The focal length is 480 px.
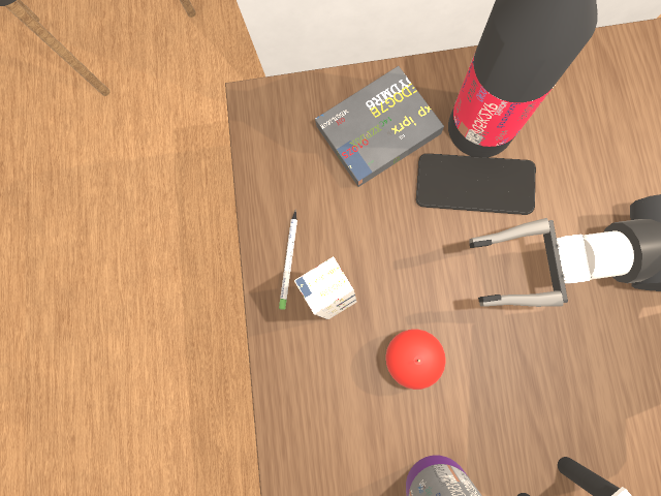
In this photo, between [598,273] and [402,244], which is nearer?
[598,273]

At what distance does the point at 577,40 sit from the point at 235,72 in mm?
1288

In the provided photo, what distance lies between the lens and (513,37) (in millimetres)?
406

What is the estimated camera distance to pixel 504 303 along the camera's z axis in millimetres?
519

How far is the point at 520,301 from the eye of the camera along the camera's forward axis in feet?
1.71

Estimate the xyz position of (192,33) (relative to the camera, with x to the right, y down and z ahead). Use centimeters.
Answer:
(-44.9, -69.8, 155.5)

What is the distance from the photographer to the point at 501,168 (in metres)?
0.62

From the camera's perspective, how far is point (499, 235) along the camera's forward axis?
52.7 centimetres

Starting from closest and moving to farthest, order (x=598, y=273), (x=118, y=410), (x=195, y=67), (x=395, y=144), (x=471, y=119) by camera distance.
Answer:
(x=598, y=273), (x=471, y=119), (x=395, y=144), (x=118, y=410), (x=195, y=67)

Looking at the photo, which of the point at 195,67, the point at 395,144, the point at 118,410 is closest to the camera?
the point at 395,144

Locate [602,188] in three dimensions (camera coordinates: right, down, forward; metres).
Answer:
(0.352, -0.077, 0.618)

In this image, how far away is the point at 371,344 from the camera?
0.60 m

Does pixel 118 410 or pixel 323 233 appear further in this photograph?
pixel 118 410

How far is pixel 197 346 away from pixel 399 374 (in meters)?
0.96

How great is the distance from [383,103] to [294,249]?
226 millimetres

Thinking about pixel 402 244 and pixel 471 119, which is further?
pixel 402 244

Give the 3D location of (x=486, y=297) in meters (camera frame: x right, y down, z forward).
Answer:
(0.169, 0.053, 0.517)

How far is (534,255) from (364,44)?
0.72m

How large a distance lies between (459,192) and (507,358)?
0.22 meters

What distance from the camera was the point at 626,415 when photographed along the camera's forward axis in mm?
568

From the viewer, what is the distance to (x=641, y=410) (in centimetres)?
56.8

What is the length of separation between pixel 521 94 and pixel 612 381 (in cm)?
36.4

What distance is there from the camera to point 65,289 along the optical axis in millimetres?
1433
